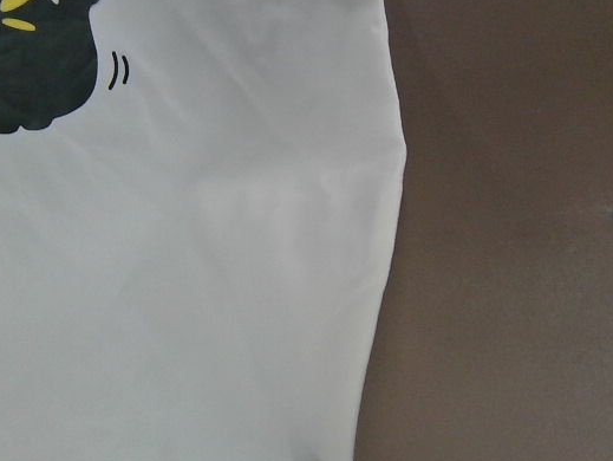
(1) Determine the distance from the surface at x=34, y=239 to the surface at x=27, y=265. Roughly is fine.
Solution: Close to 17 mm.
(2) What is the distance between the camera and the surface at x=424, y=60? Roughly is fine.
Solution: 274 mm.
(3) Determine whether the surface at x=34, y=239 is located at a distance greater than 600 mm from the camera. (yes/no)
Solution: no
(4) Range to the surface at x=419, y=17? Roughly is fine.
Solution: The depth is 270 mm.
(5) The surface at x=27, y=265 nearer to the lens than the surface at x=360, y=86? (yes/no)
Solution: no
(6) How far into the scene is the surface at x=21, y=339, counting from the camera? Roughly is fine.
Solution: That's 334 mm.
